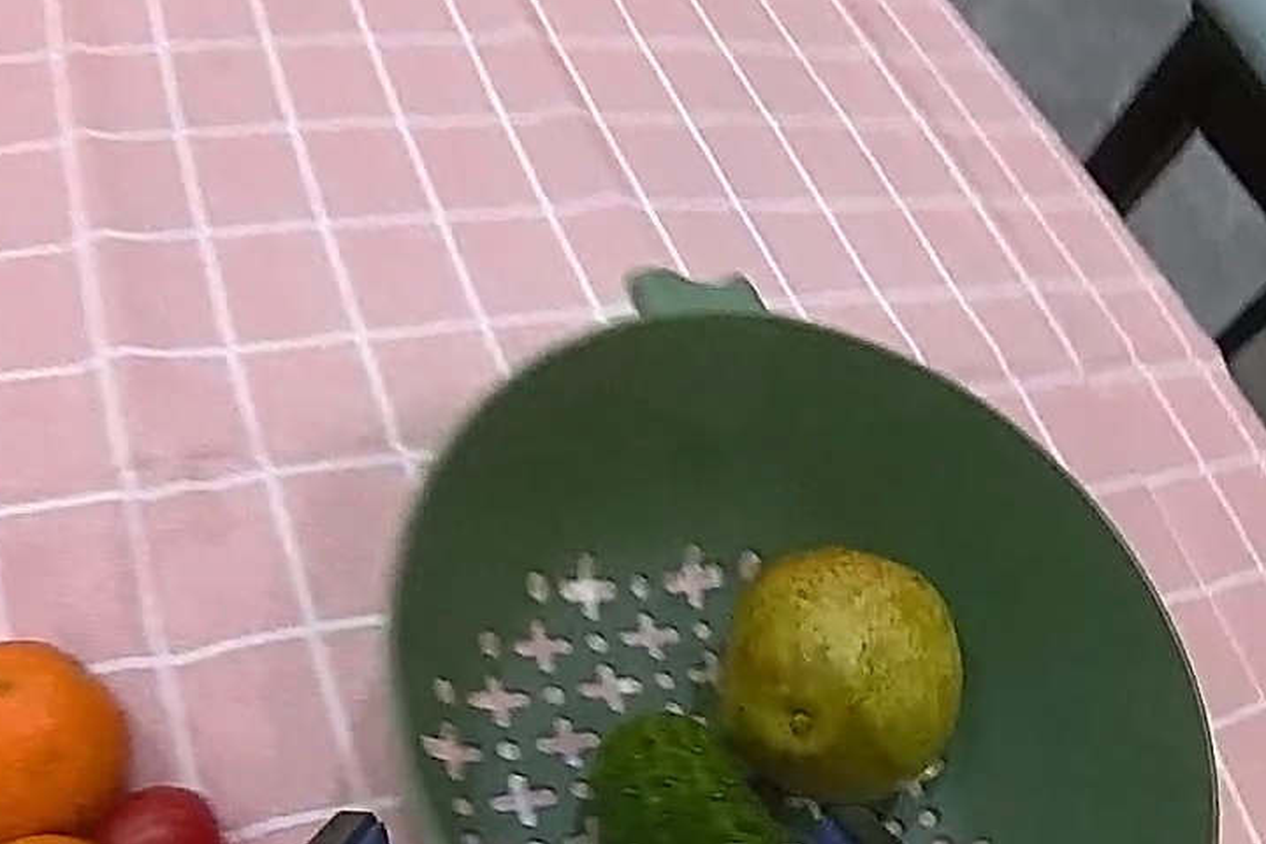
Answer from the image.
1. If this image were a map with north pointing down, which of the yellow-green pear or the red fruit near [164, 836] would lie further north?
The red fruit.
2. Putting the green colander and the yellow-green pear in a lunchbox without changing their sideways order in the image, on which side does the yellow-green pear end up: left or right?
Left.
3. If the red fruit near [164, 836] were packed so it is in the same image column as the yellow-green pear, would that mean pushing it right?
Yes.
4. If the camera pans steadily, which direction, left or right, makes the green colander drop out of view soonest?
Left.
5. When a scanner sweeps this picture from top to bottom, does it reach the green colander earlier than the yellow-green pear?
Yes.
